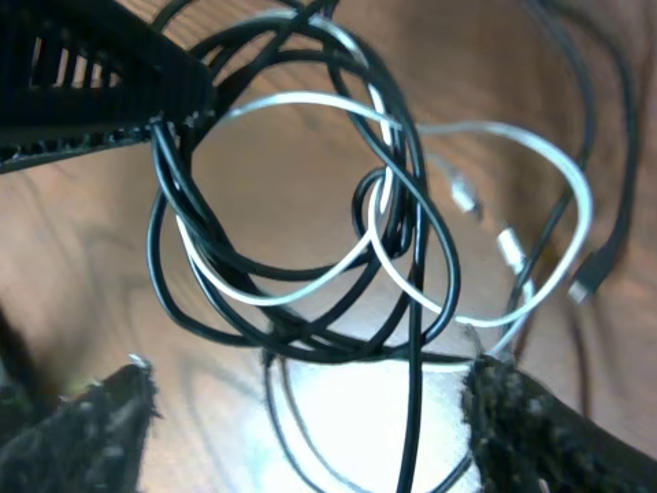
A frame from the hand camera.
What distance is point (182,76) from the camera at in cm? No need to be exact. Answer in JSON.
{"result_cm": 13}
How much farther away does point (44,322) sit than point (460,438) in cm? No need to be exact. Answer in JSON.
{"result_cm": 22}
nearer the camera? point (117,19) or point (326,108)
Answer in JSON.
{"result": "point (117,19)"}
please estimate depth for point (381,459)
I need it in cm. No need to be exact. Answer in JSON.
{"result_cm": 28}
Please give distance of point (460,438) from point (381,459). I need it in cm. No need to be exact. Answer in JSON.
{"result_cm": 5}
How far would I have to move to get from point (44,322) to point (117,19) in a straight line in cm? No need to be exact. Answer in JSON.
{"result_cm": 48}
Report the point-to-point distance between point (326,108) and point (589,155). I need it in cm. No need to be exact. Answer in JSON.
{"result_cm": 18}
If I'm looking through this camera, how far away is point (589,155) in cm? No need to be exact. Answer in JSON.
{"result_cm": 25}
